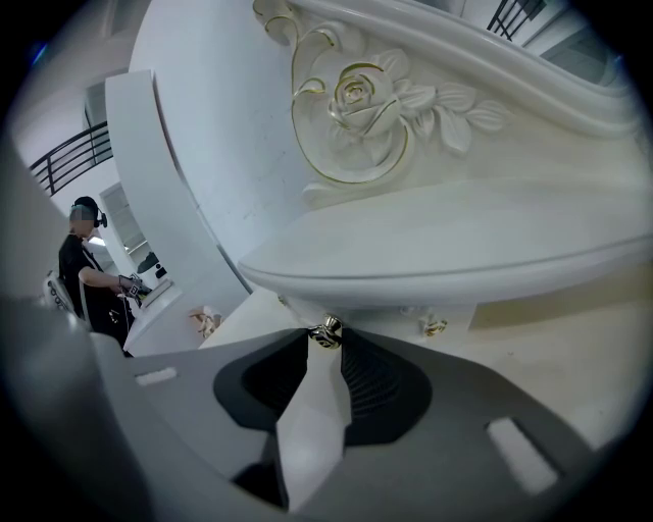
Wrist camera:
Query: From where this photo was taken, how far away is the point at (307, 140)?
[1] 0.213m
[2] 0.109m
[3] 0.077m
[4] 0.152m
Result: 4
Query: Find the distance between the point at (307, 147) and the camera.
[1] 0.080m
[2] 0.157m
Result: 2
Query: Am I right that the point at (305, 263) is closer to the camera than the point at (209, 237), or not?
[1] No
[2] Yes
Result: 2
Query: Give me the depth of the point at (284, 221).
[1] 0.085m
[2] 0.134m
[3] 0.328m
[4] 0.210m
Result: 3
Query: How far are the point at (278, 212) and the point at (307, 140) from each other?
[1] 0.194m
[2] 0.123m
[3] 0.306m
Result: 1
